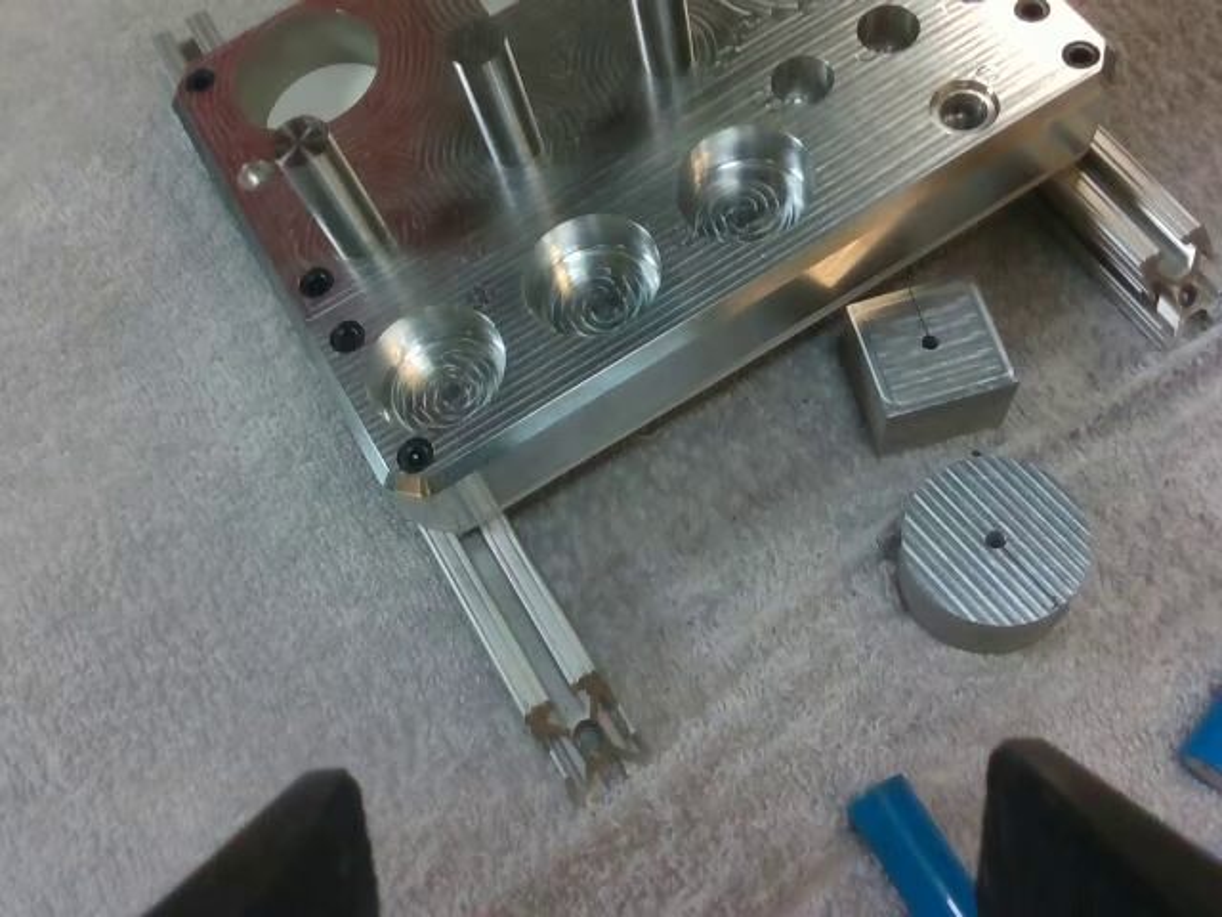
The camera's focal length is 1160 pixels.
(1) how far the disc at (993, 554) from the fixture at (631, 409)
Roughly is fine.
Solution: About 0.11 m.
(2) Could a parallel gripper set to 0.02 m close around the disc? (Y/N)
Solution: N.
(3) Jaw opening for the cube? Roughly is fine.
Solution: About 0.04 m.
